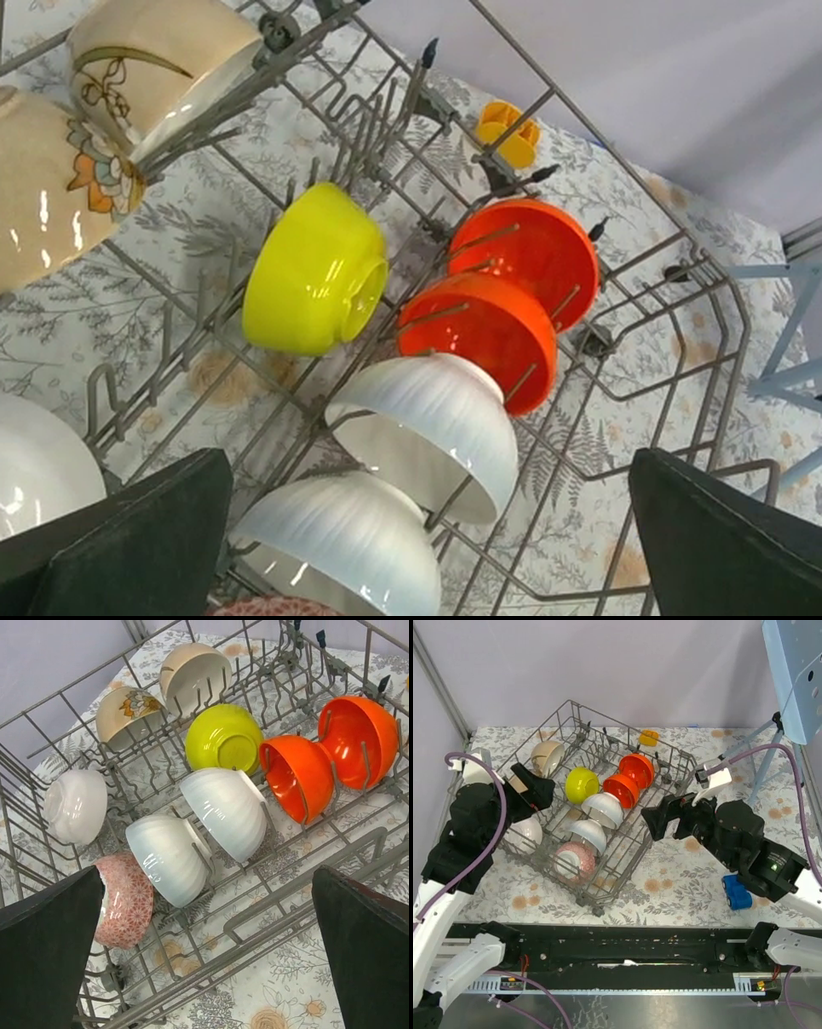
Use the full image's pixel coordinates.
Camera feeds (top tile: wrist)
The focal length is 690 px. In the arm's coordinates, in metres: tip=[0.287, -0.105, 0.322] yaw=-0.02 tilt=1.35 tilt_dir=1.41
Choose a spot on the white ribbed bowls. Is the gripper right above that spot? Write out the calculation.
White ribbed bowls: pixel (426, 433)
Spot straight below the gripper: (145, 593)
Error right in the picture ~ 0.093 m
Error up in the picture ~ 0.070 m
Picture right, in the arm's axes = (cos(yaw), sin(yaw)) = (cos(-0.02), sin(-0.02)) = (1.000, -0.020)
Picture up, in the arm's axes = (-sin(yaw), cos(yaw)) = (0.020, 1.000)
Move = error right * picture right + error up * picture up = 0.093 * (1.000, -0.020) + 0.070 * (0.020, 1.000) = (0.094, 0.068) m
New position = tip + move = (0.287, -0.105) + (0.094, 0.068) = (0.381, -0.037) m
Distance to move = sqrt(0.094**2 + 0.068**2) = 0.116 m
Lined up (within 0.02 m)? 0.116 >= 0.02, so no
